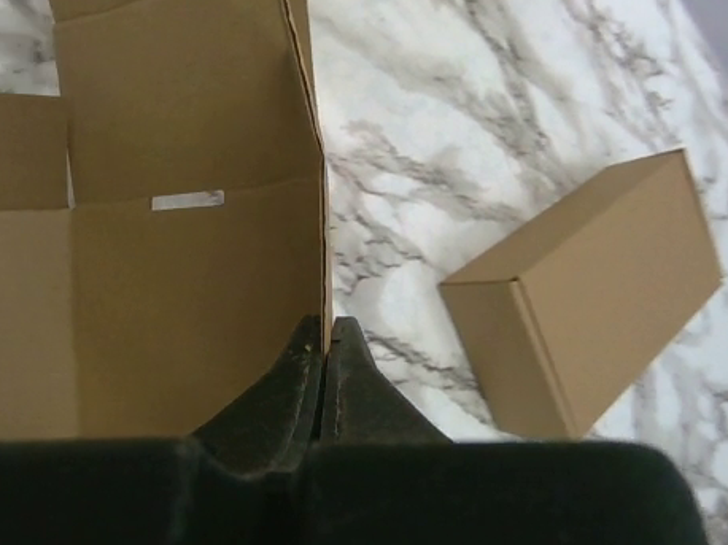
[request] distance camera the spot at (293, 428)
[reply] 8.3cm, roughly.
[request] distance camera the spot at (263, 215)
[reply] 18.0cm, roughly.
[request] distance camera the spot at (336, 154)
[reply] 30.0cm, roughly.
[request] distance camera the spot at (223, 270)
[reply] 18.6cm, roughly.
[request] distance camera the spot at (242, 355)
[reply] 18.4cm, roughly.
[request] distance camera the spot at (251, 175)
[reply] 18.1cm, roughly.
[request] How far from the camera would you say the spot at (658, 158) is?
[reply] Its depth is about 38.8cm.
